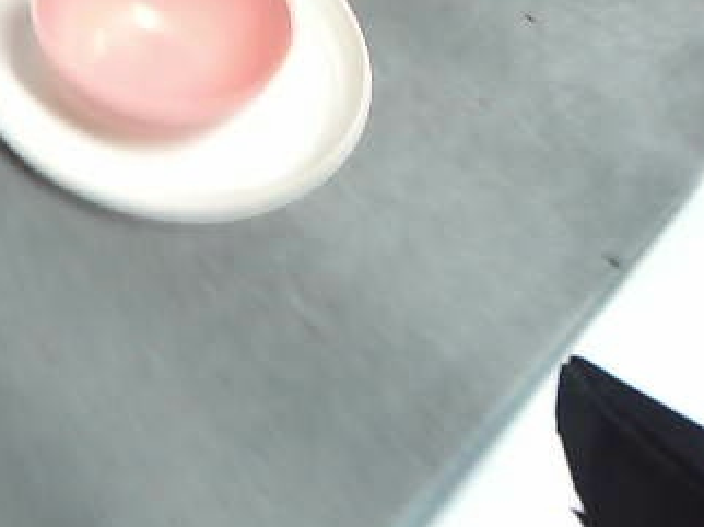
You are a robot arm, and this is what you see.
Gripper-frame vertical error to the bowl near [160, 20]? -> down 0.043 m
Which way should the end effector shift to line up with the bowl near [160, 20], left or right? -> left
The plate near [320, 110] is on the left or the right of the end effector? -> right
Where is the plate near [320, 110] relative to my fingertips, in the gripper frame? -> right 0.052 m, down 0.086 m, forward 0.376 m
